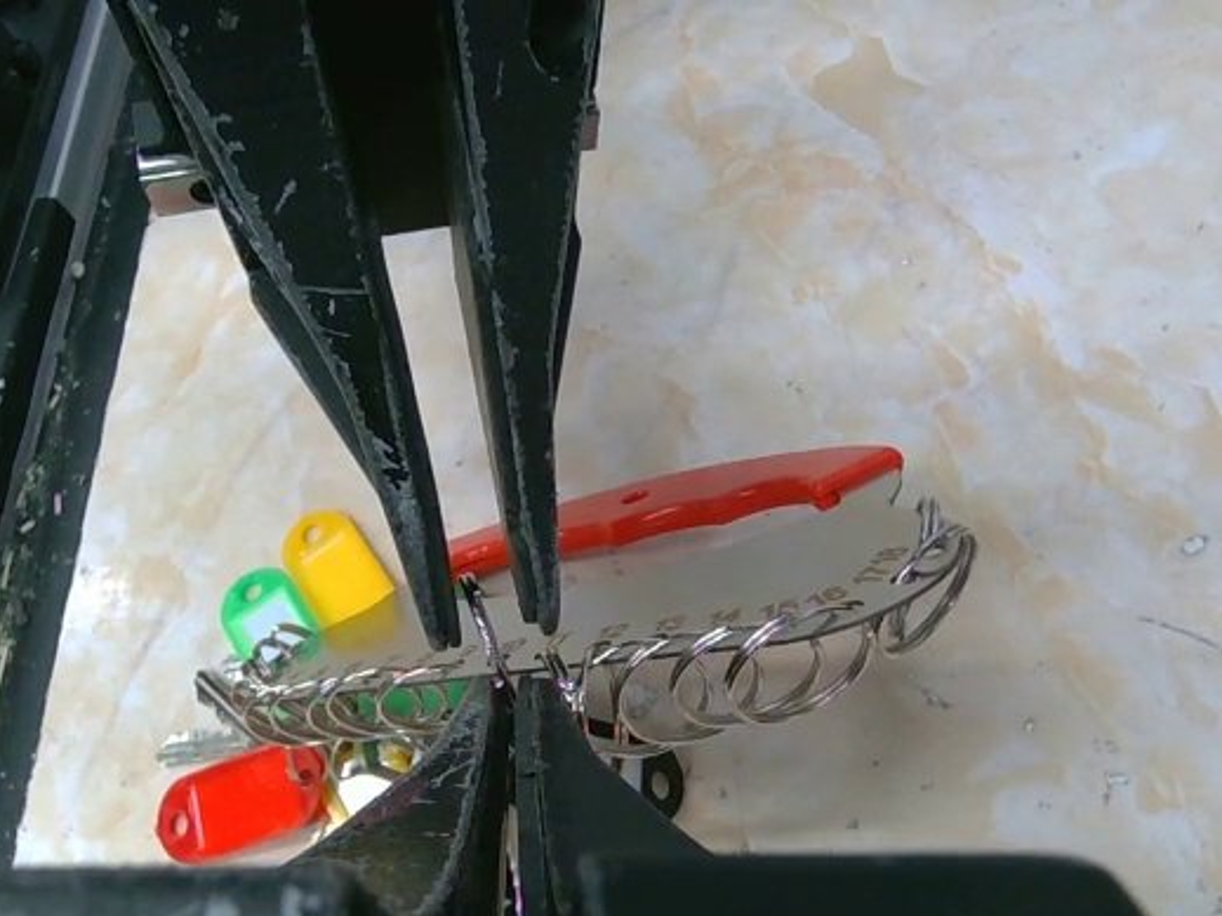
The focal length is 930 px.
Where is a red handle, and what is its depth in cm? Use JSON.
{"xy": [253, 799], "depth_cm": 21.6}
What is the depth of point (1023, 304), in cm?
23.8
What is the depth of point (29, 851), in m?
0.237
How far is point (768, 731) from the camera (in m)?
0.209
